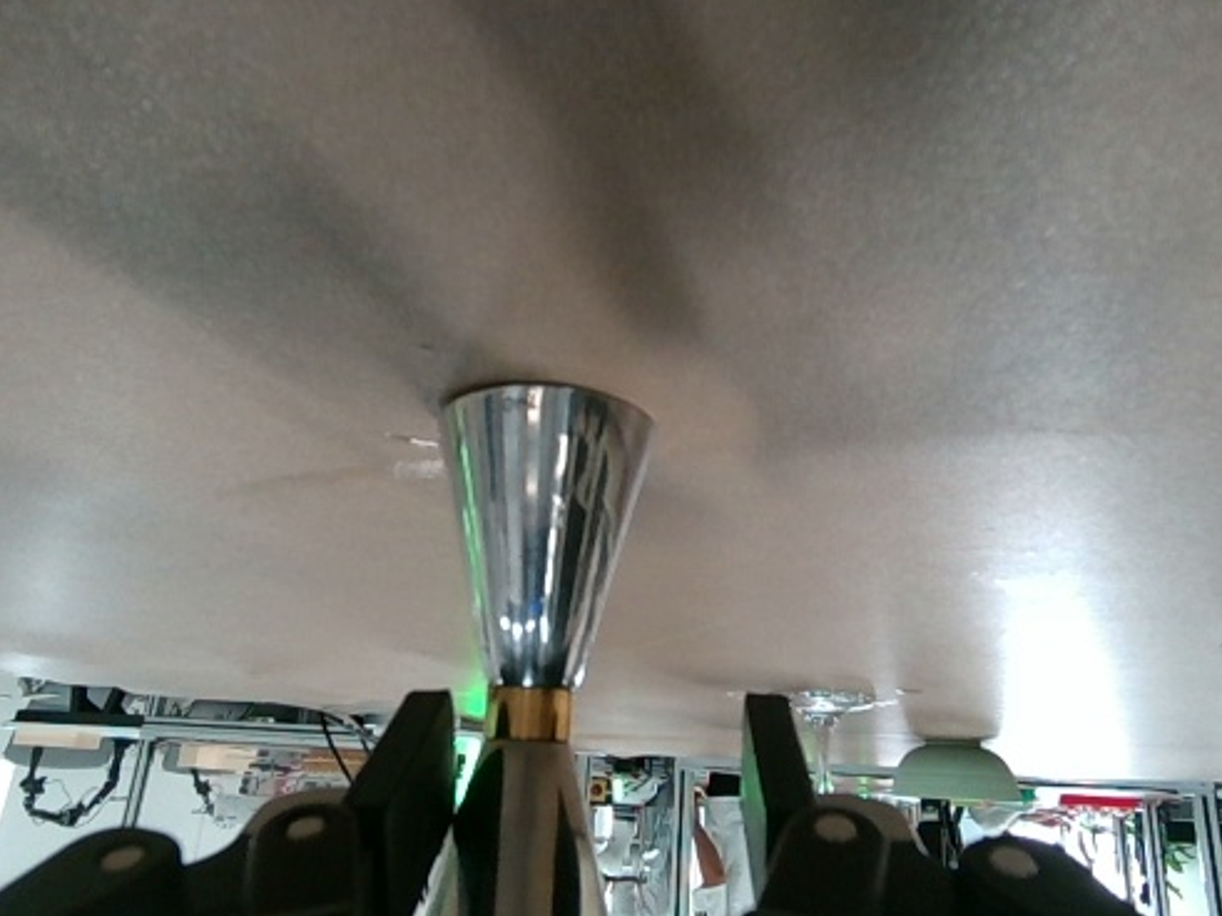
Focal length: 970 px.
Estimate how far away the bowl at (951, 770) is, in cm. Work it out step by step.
Physical span ≈ 11.6 cm
Edges: (894, 776), (1008, 770)
Span in the image = sqrt((1008 - 894)^2 + (776 - 770)^2) = 114 px
Distance = focal length * physical span / span in the image = 970 * 11.6 / 114 = 98.7 cm
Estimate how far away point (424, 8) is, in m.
0.09
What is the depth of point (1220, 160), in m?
0.10
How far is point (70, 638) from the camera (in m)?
0.54
